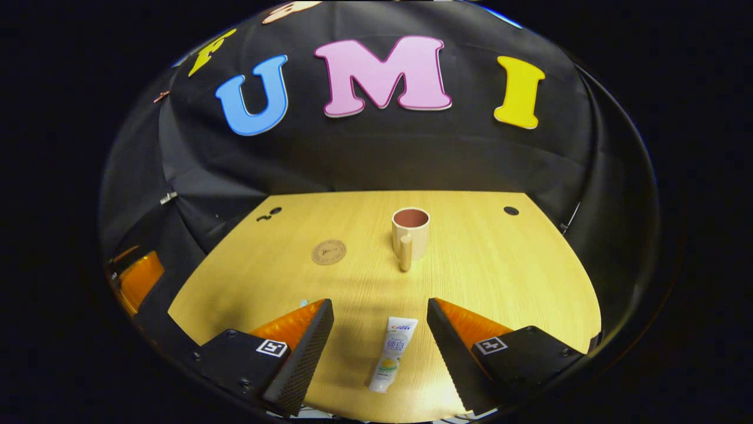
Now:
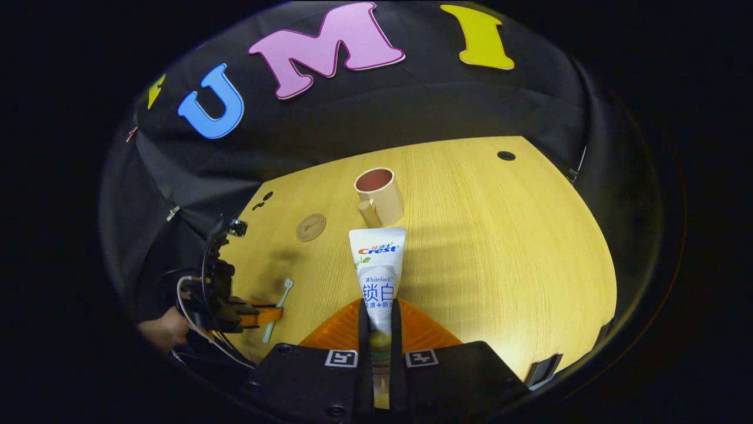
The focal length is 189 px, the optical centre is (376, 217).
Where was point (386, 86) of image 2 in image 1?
[426, 132]
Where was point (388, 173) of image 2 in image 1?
[424, 214]
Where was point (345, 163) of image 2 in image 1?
[363, 196]
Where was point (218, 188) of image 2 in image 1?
[223, 187]
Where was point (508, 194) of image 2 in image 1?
[513, 242]
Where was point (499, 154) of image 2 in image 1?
[505, 209]
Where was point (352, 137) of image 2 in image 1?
[378, 172]
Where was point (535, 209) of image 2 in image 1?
[534, 256]
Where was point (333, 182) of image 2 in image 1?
[352, 212]
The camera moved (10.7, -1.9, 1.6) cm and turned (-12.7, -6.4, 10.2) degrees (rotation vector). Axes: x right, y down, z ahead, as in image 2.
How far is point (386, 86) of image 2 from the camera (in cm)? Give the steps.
Match in image 1: (426, 132)
Lens distortion: too large to triangulate
Depth ≈ 37.5 cm
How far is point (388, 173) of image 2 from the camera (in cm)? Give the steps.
Match in image 1: (424, 214)
Lens distortion: small
With the camera's turn undone = (424, 214) rotated by (12.7, 6.4, -10.2) degrees = (444, 159)
Disparity in x = 444 - 388 = 56 px
Pixels from centre = 444 - 376 = 68 px
Depth = (focal length · move right - pixels from centre · move ahead) / disparity = (189 · 10.7 - 68 · 1.6) / 56 = (2022.3 - 108.8) / 56 = 1913.5 / 56 = 34.2 cm
